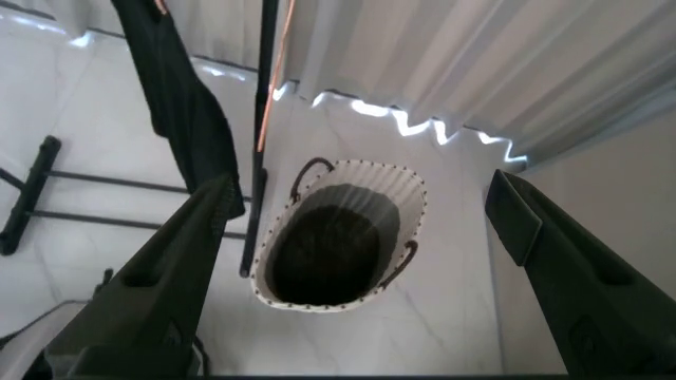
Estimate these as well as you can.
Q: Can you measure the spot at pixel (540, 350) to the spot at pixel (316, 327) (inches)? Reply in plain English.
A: In the real scene, the spot at pixel (540, 350) and the spot at pixel (316, 327) are separated by 29.9 inches, point to point.
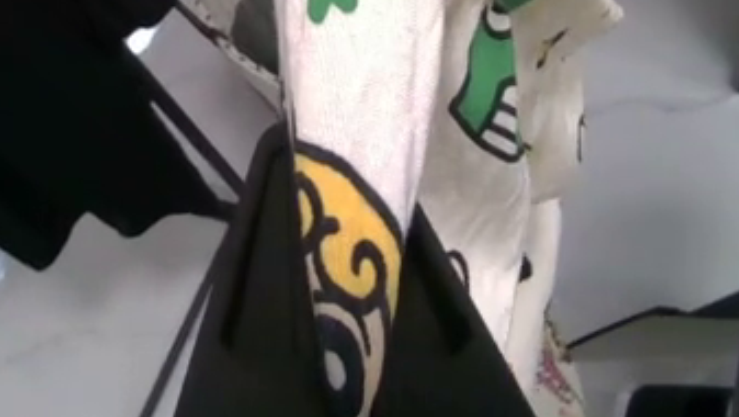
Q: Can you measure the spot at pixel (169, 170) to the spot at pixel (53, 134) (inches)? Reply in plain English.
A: In the real scene, the spot at pixel (169, 170) and the spot at pixel (53, 134) are separated by 6.4 inches, point to point.
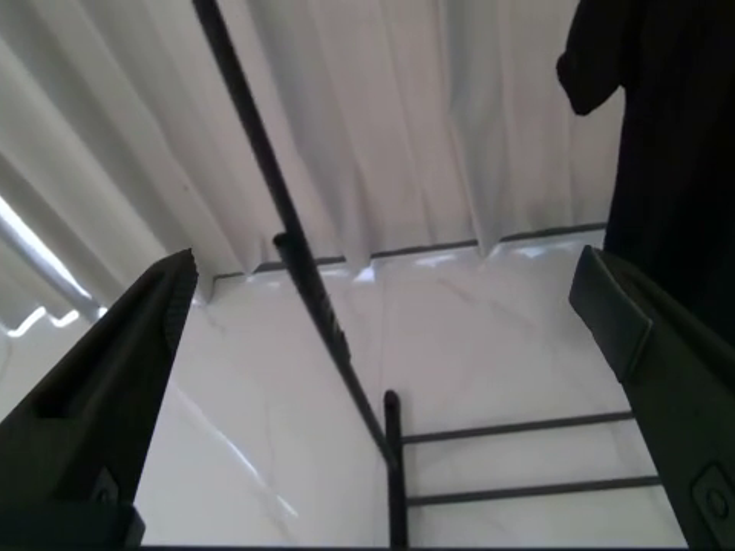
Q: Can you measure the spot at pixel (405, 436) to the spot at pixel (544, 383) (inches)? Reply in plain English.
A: In the real scene, the spot at pixel (405, 436) and the spot at pixel (544, 383) are separated by 14.1 inches, point to point.
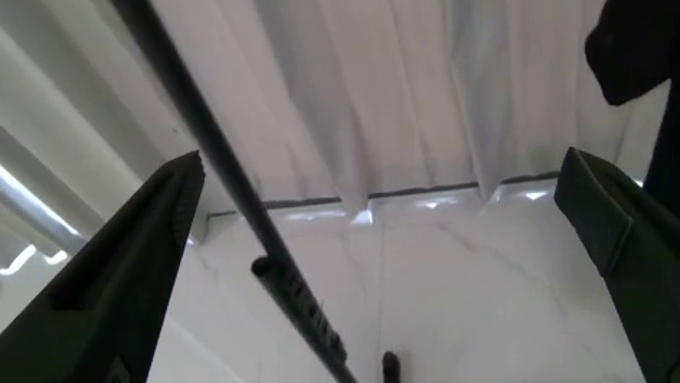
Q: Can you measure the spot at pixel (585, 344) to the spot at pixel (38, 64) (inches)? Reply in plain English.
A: In the real scene, the spot at pixel (585, 344) and the spot at pixel (38, 64) are separated by 53.5 inches, point to point.
